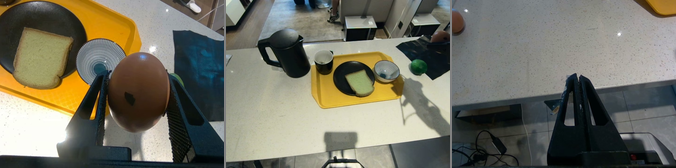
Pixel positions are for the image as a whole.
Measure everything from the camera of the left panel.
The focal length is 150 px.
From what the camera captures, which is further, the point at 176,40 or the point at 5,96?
the point at 176,40

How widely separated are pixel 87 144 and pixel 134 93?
4.0cm

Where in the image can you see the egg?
(138, 91)

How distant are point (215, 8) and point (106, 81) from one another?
6.698ft

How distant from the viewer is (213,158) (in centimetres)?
6.0

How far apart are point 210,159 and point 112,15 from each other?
1.392 ft

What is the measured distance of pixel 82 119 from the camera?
7.9 cm

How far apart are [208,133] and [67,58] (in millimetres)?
340

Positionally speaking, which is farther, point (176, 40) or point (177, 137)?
point (176, 40)

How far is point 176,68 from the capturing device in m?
0.43

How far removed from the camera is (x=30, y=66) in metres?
0.33

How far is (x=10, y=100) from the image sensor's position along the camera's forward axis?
342mm

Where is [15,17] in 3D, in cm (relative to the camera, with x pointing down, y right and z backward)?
(-15.4, -22.2, -36.0)

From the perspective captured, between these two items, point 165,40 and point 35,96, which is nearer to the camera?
point 35,96

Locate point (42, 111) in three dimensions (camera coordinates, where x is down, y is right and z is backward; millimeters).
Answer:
(63, -156, -350)

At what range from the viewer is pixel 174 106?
86 millimetres

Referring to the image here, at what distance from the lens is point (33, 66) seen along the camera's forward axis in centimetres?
33.5

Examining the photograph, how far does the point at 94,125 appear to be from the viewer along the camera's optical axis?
7.5 cm
